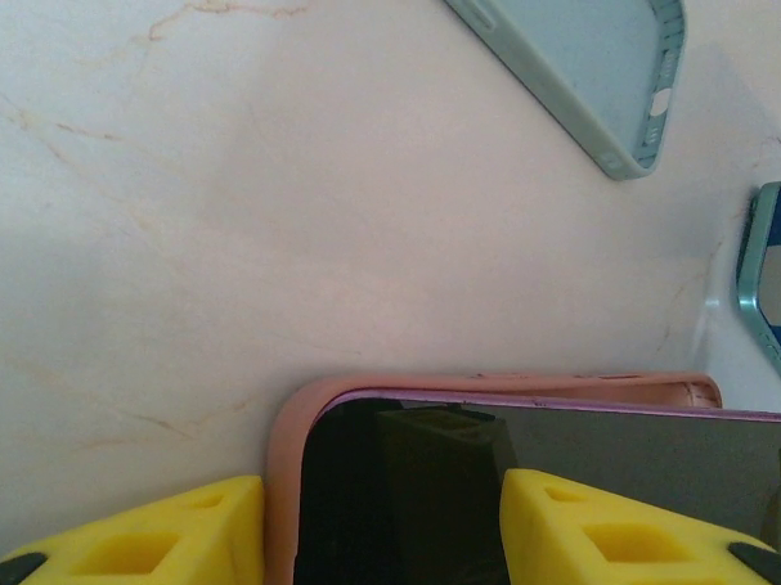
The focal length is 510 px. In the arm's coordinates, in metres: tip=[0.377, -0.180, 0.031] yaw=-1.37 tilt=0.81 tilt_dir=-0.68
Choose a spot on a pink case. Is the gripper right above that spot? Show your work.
Pink case: at (651, 388)
Spot straight below the gripper: (372, 490)
Offset right in the image ≈ 0.114 m
Offset up in the image ≈ 0.009 m
Image right, in the arm's axes = (cos(yaw), sin(yaw)) = (cos(-1.37), sin(-1.37)) = (0.199, -0.980)
Image up, in the arm's axes = (-sin(yaw), cos(yaw)) = (0.980, 0.199)
Move = offset right * image right + offset up * image up = 0.114 * (0.199, -0.980) + 0.009 * (0.980, 0.199) = (0.032, -0.110) m
New position = tip + move = (0.377, -0.180) + (0.032, -0.110) = (0.409, -0.290) m
Length of the move = sqrt(0.032^2 + (-0.110)^2) = 0.115 m
Lined up (within 0.02 m)? 0.115 >= 0.02, so no
